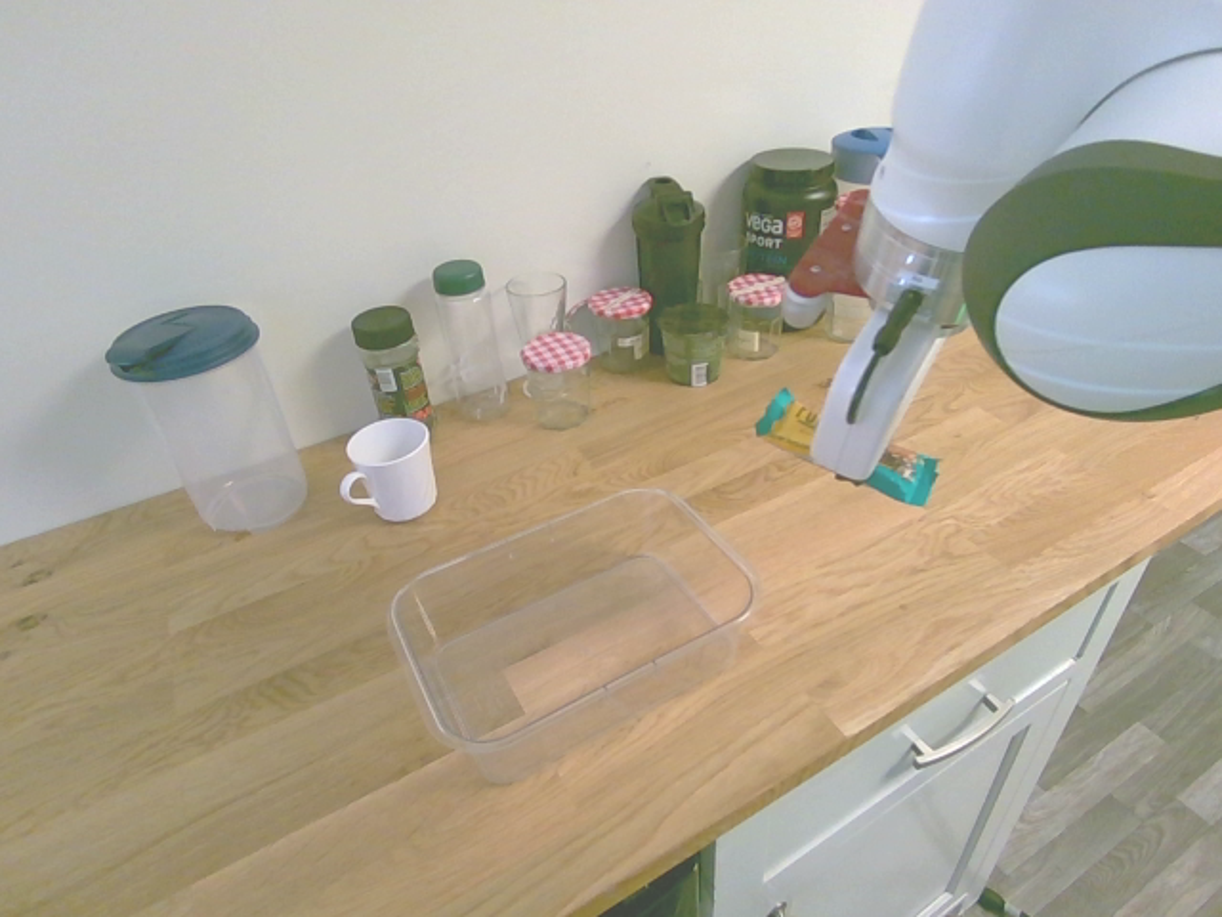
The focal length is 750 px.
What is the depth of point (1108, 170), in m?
0.227
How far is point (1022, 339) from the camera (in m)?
0.258
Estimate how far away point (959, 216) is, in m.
0.337
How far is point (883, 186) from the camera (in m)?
0.362
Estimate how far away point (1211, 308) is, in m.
0.216
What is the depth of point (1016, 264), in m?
0.251
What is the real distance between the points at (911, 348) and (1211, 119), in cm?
15.8
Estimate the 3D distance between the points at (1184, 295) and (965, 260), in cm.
13.9
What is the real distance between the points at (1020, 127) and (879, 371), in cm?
11.9
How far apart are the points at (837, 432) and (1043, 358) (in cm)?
14.4
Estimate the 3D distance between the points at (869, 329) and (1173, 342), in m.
0.169
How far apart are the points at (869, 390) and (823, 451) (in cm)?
4.9
